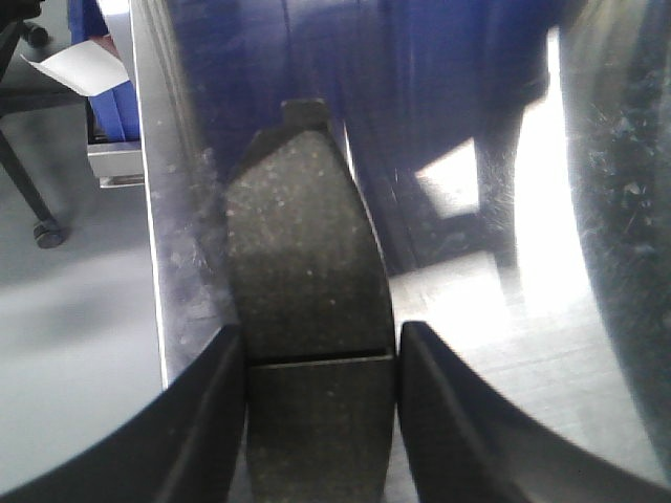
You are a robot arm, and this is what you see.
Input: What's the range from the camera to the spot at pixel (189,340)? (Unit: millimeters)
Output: It's 298 mm away.
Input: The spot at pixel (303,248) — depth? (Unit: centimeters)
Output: It's 10.6 cm away.
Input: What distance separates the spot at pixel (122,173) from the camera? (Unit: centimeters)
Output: About 94.3 cm.
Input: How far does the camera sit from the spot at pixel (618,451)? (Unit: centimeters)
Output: I'd estimate 28.4 cm.
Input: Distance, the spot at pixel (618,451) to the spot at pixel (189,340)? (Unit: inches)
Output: It comes to 9.7 in.
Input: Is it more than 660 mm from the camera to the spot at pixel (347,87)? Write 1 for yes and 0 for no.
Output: 0
